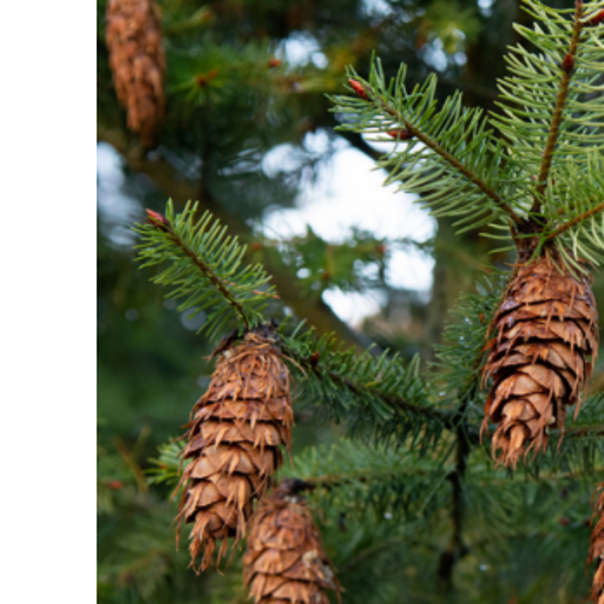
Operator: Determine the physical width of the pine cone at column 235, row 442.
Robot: 2.9 centimeters.
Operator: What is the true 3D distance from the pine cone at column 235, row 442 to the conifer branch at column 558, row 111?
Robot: 13.5 centimeters.
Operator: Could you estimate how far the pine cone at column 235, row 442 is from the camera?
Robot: 32.7 centimeters.
